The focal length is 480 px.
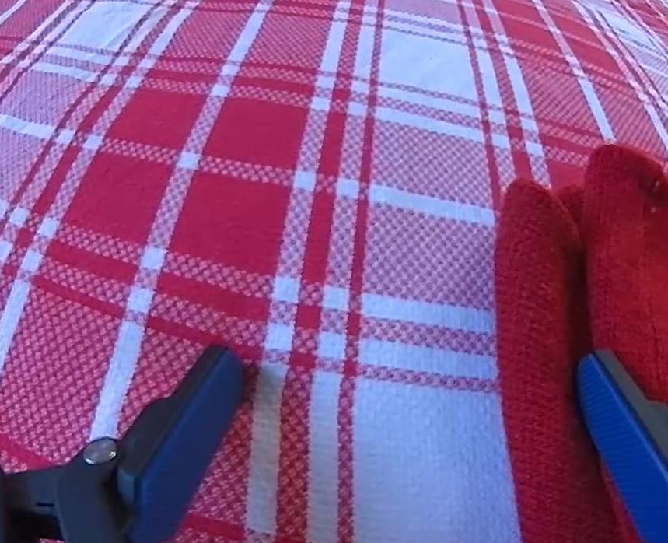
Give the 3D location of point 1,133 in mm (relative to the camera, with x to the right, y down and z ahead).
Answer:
(-139, -51, 154)

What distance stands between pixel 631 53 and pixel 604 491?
0.287 m

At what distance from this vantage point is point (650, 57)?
0.823ft

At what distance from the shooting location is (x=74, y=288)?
12.4cm

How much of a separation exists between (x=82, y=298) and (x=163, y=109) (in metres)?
0.082

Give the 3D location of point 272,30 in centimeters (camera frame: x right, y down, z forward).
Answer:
(-3.2, -11.1, 20.1)

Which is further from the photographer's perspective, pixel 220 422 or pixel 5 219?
pixel 5 219

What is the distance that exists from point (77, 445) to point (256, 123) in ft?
0.397

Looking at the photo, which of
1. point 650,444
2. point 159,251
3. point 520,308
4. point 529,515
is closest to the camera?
point 650,444

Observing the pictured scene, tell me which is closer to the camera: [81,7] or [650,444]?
[650,444]

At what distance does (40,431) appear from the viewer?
0.328 feet

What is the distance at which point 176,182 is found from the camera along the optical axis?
0.147 meters

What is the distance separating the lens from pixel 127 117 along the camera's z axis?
6.44 inches

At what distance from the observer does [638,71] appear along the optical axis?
227 mm

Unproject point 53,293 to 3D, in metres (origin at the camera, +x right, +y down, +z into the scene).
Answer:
(-0.083, 0.008, 0.122)

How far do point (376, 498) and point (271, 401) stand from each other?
0.034 m

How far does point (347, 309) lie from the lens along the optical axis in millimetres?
127

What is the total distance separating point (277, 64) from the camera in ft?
0.608

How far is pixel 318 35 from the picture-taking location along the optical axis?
0.200 metres

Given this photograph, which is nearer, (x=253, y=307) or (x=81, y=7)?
(x=253, y=307)

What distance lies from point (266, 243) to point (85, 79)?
0.123 meters

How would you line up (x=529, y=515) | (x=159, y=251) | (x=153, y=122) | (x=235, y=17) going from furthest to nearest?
(x=235, y=17), (x=153, y=122), (x=159, y=251), (x=529, y=515)

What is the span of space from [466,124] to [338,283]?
8.7 cm
